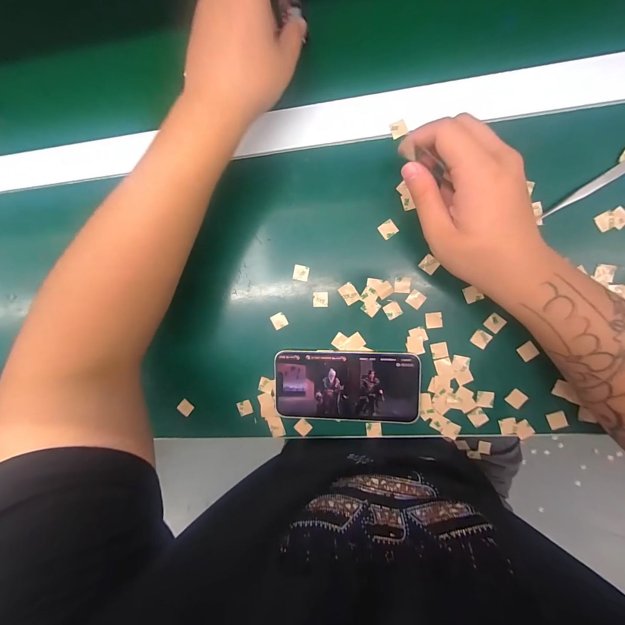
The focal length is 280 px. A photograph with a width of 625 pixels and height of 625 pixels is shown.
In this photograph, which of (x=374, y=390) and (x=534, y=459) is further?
(x=534, y=459)

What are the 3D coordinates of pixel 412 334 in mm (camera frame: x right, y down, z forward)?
(99, 22, 284)

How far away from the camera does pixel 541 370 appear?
0.272 m

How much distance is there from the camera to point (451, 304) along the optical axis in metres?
0.278

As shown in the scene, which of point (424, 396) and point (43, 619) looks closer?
point (43, 619)

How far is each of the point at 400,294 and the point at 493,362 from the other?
0.111 metres

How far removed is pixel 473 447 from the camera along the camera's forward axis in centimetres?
37.5

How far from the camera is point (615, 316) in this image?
0.200 meters

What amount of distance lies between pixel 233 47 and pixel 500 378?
1.167ft

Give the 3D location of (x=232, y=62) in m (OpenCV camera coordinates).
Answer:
(-0.057, -0.178, 0.203)

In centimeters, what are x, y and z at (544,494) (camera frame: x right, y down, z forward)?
(81.5, 63.9, 100.2)

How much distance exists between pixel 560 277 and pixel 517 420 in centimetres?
15.1

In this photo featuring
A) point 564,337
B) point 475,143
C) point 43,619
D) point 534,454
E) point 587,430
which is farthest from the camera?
point 534,454

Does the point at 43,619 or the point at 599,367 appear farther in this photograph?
the point at 599,367

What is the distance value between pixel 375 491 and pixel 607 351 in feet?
0.702

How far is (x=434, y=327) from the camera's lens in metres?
0.281

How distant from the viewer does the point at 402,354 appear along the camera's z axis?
11.01 inches

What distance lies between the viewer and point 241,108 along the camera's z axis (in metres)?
0.217

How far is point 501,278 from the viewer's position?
210 mm

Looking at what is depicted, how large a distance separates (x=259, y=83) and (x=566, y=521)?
1470mm

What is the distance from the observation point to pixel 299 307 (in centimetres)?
29.7

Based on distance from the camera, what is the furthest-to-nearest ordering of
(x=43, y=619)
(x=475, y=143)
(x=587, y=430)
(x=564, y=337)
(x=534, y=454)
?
(x=534, y=454), (x=587, y=430), (x=564, y=337), (x=475, y=143), (x=43, y=619)

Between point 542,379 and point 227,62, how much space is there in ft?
1.237
